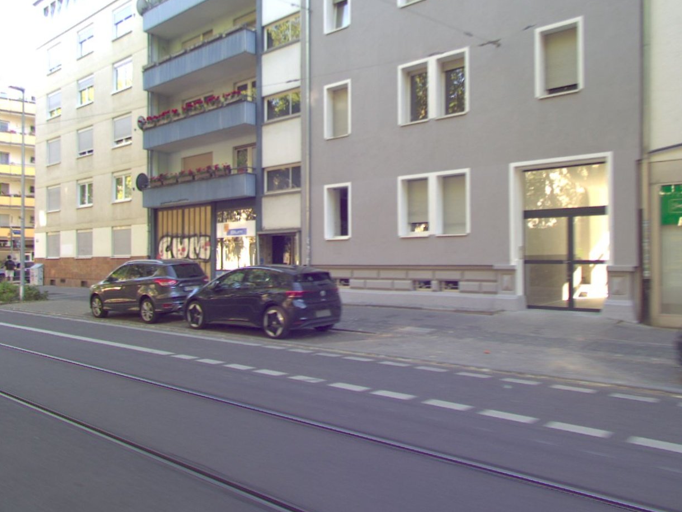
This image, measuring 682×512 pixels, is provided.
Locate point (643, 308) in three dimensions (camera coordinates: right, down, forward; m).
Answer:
(6.88, 1.16, 13.00)

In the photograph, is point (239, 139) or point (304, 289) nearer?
point (304, 289)

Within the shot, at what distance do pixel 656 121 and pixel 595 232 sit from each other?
807 cm

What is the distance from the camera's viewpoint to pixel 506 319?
1398 centimetres

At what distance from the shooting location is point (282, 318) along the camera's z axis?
466 inches

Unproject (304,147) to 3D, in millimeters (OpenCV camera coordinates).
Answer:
(-1294, -3702, 19550)

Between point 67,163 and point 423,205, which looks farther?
point 67,163

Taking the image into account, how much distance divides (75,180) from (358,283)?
2084 cm

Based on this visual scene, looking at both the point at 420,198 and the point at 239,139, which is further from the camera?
the point at 239,139

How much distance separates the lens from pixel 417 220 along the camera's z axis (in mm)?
17021

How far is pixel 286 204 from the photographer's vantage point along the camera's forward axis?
2042 cm

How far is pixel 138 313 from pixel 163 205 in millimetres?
10259

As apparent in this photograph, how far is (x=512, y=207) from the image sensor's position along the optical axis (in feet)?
48.7

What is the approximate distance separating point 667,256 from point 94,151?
27275 mm

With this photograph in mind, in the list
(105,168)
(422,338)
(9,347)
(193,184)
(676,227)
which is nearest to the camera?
(9,347)

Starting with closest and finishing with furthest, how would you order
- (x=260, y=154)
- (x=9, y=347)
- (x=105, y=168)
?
(x=9, y=347)
(x=260, y=154)
(x=105, y=168)

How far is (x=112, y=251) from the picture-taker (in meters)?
28.5

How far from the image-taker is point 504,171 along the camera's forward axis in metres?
14.9

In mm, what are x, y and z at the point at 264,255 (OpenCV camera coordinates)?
(-2938, -8, 21336)

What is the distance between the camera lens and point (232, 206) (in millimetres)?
22409

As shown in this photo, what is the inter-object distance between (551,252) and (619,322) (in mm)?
4322

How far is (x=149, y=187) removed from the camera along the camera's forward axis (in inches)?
987

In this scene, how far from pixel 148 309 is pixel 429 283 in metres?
7.97
